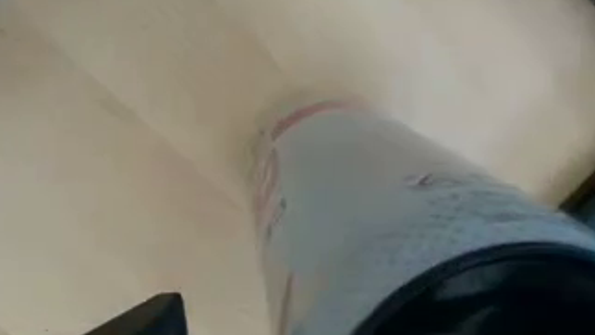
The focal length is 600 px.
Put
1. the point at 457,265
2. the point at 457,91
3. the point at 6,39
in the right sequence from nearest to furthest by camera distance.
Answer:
1. the point at 457,265
2. the point at 6,39
3. the point at 457,91

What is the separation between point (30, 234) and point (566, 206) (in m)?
0.204

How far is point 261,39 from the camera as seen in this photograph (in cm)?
21.2

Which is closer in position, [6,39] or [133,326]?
[133,326]

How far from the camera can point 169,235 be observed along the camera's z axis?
0.223m

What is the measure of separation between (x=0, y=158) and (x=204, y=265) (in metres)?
0.078

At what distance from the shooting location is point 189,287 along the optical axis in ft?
0.749

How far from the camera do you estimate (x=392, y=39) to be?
0.217 meters

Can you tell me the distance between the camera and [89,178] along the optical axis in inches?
8.47

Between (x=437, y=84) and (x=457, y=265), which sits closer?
(x=457, y=265)

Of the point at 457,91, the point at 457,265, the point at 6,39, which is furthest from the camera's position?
the point at 457,91

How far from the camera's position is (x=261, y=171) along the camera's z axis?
0.197m

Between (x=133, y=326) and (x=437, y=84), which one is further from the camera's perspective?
(x=437, y=84)

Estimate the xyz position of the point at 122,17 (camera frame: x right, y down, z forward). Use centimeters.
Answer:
(-5.6, -4.8, 20.5)

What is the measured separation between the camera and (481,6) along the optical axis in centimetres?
21.8

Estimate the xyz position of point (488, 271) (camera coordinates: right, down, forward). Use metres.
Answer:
(0.027, 0.014, 0.081)

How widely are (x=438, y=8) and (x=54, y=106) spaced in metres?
0.136

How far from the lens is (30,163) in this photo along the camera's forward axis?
21.2 centimetres

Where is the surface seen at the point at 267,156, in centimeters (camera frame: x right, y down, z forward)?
(-0.9, -0.3, 19.6)

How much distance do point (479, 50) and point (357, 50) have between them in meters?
0.046

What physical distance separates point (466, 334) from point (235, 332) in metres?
0.166

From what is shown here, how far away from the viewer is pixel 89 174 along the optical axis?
215 millimetres

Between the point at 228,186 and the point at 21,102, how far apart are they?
0.239 feet
